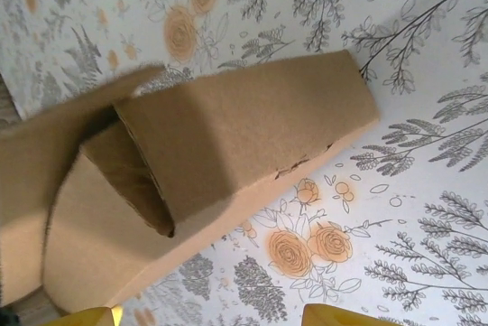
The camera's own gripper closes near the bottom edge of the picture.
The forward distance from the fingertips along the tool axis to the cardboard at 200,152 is 0.039 m.
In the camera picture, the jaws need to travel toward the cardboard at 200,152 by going up.
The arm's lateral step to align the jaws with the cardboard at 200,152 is 0.002 m left.
